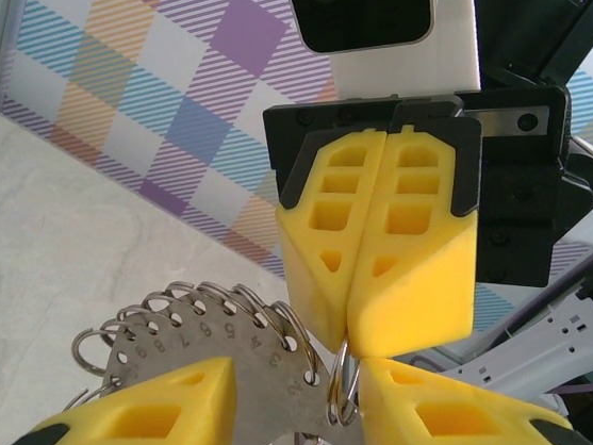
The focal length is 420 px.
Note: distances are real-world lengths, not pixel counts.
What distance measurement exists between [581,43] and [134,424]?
23.2 cm

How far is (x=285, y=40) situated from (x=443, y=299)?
58.3 centimetres

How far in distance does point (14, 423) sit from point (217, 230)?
458 mm

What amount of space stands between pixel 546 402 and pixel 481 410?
66.9cm

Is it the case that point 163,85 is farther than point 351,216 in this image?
Yes

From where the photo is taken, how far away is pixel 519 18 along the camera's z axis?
17.4 centimetres

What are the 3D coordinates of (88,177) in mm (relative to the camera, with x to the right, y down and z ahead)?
(-324, -71, 647)

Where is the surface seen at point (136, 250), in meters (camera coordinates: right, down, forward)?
(-0.227, 0.040, 0.592)

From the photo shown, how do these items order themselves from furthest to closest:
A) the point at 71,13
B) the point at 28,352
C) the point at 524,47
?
the point at 71,13, the point at 28,352, the point at 524,47

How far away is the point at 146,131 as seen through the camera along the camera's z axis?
27.60 inches

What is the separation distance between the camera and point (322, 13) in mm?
134

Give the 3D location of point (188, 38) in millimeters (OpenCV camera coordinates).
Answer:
(-160, -273, 617)

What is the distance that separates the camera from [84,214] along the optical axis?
0.589 m

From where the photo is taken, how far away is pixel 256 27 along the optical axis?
598 millimetres

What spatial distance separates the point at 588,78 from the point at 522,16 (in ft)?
1.727

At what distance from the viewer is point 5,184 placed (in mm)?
550

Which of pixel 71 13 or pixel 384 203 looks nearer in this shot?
pixel 384 203

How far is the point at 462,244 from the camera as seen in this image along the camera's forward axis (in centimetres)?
9.1

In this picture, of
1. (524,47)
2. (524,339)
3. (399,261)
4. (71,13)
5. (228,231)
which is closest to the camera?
(399,261)

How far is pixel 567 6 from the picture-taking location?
17.3 cm

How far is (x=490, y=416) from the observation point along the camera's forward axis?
0.214 ft

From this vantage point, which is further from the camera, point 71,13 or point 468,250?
point 71,13

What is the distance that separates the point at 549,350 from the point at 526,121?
37.9cm
